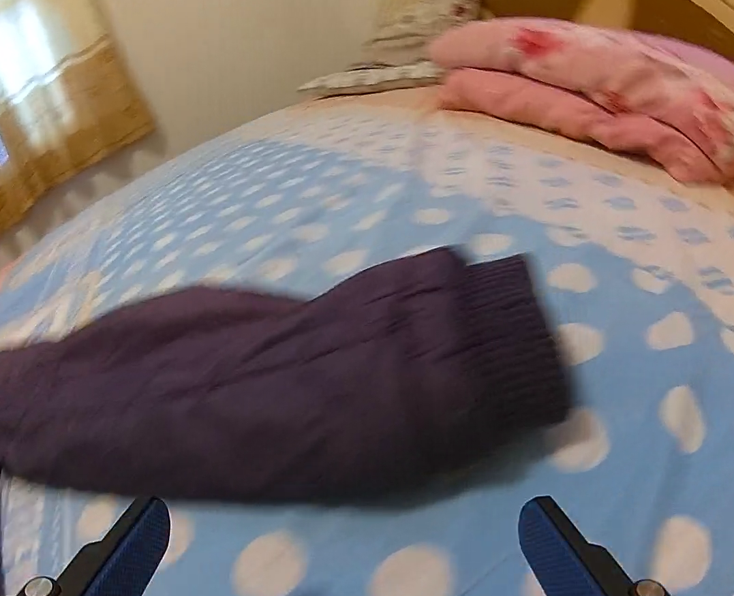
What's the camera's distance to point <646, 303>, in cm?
20.5
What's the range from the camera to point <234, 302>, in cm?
24.9
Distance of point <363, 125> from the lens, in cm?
72.0
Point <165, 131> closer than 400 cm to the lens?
yes
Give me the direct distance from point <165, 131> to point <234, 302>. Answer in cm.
205.4
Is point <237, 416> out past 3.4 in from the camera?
yes
